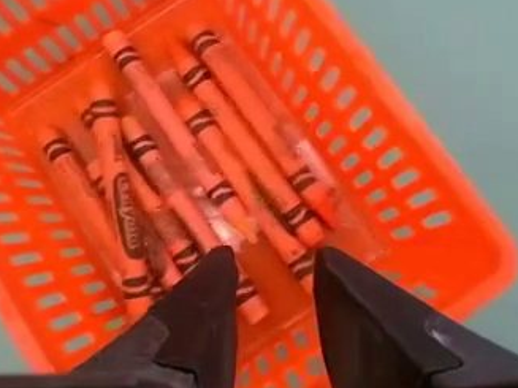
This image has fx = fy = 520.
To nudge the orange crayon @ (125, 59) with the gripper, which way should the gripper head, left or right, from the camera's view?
left

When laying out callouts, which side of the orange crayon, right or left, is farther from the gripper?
left

